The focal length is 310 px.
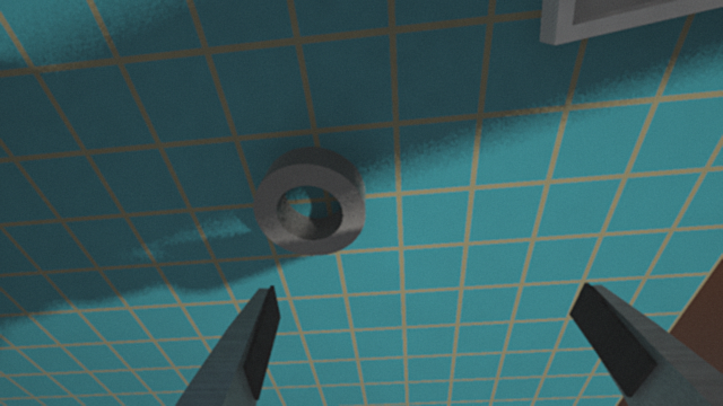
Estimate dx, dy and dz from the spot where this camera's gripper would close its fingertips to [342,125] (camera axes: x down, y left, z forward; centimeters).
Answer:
(-6.7, 2.9, 4.7)

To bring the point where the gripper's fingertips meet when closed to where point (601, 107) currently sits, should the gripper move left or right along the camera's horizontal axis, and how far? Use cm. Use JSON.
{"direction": "right", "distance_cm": 8.7}

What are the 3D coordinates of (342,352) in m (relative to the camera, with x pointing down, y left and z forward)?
(0.117, 0.015, 0.246)

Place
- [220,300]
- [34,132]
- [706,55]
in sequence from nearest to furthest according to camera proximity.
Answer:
[706,55], [34,132], [220,300]

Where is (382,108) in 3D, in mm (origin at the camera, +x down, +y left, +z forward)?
(-43, -9, 141)

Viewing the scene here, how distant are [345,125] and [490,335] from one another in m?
0.19

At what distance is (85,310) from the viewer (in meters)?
0.22

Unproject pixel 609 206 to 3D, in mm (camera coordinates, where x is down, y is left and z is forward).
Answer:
(2, -134, 169)

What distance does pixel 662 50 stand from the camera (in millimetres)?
127

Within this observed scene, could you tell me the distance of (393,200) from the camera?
168 mm

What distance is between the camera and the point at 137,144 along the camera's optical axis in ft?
0.50

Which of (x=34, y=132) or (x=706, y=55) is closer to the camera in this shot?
(x=706, y=55)

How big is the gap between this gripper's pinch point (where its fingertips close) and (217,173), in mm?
121

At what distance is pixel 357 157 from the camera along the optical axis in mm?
155

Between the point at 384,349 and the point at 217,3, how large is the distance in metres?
0.24

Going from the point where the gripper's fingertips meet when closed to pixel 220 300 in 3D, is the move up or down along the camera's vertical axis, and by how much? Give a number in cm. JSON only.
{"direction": "down", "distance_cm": 3.6}

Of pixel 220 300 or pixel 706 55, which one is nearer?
pixel 706 55

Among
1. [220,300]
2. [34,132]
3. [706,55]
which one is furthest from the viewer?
[220,300]

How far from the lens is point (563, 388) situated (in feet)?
0.89

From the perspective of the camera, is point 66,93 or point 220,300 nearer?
point 66,93

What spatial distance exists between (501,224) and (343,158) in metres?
0.10

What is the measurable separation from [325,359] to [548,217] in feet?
0.63

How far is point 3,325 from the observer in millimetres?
231

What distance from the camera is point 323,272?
198 millimetres

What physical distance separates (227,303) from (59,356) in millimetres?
166

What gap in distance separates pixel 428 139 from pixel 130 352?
0.28m

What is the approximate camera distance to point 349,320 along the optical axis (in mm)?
224
